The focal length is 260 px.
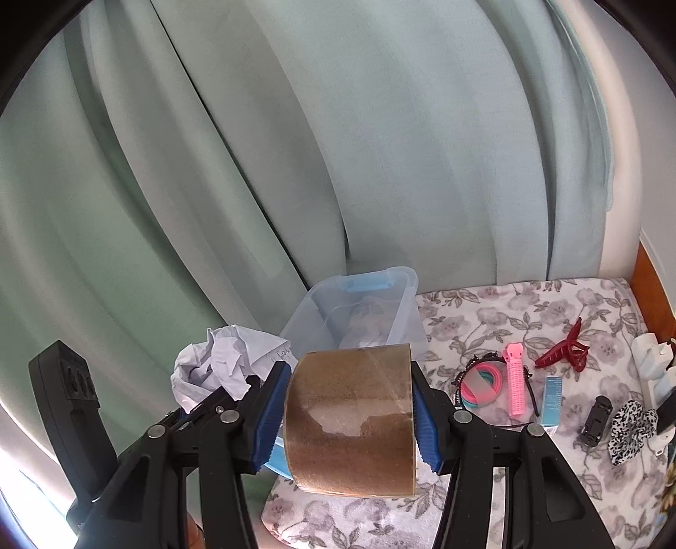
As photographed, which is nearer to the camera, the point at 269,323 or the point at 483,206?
the point at 483,206

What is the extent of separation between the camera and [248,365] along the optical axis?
0.16 metres

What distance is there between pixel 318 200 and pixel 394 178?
0.14m

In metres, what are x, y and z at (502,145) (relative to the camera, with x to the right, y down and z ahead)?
(0.211, -0.201, 0.249)

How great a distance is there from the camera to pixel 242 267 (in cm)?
41.2

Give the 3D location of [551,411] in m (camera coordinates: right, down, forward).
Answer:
(0.254, 0.138, 0.215)

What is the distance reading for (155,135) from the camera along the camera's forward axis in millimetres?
253

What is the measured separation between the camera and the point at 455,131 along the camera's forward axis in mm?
279

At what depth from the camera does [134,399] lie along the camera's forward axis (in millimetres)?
279

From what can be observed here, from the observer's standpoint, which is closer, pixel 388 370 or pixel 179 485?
pixel 179 485

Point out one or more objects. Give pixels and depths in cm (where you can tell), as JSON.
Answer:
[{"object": "leopard-print scrunchie", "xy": [632, 431]}, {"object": "grey floral cloth", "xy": [486, 313], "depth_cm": 43.4}, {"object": "pink hair roller", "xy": [518, 382], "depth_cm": 28.3}, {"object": "pale green curtain", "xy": [296, 148], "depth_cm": 37.1}]

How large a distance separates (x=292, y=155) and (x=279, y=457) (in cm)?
44.7

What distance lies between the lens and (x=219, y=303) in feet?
1.21

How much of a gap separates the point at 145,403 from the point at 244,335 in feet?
1.00

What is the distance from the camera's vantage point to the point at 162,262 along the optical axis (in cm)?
34.6

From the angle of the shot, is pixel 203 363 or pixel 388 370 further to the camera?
pixel 203 363

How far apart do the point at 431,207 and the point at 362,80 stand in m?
0.22

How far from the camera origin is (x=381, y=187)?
366 mm
